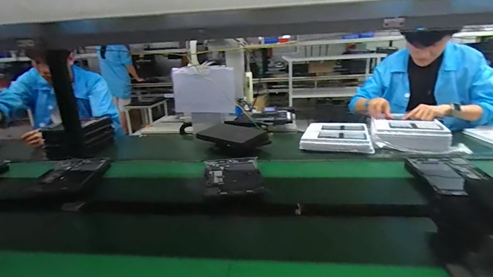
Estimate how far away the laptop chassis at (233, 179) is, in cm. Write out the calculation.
Edge pixels: (205, 178), (262, 175)
Physical size ≈ 17.1 cm
Apparent size = sqrt((262 - 205)^2 + (178 - 175)^2) = 57 px
Focal length ≈ 290 px
Depth = focal length * physical size / apparent size = 290 * 17.1 / 57 = 87.0 cm
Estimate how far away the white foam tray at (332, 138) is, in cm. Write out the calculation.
Edge pixels: (300, 139), (372, 143)
Physical size ≈ 29.4 cm
Apparent size = sqrt((372 - 300)^2 + (143 - 139)^2) = 72 px
Depth = focal length * physical size / apparent size = 290 * 29.4 / 72 = 118.4 cm
